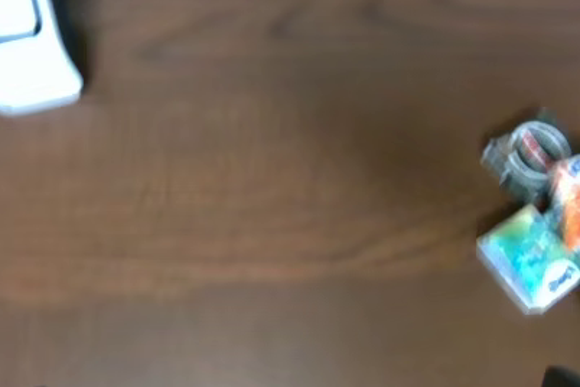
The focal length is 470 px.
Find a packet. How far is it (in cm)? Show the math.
Pixel: (524, 253)
Edge pixels: (502, 224), (557, 298)
Span in pixels = sqrt((557 - 502)^2 + (298 - 224)^2) = 92 px
Physical span ≈ 7.4 cm
Depth = focal length * physical span / span in pixels = 470 * 7.4 / 92 = 37.8 cm
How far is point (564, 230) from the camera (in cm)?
38.2
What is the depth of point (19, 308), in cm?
42.5
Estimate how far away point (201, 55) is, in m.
0.474
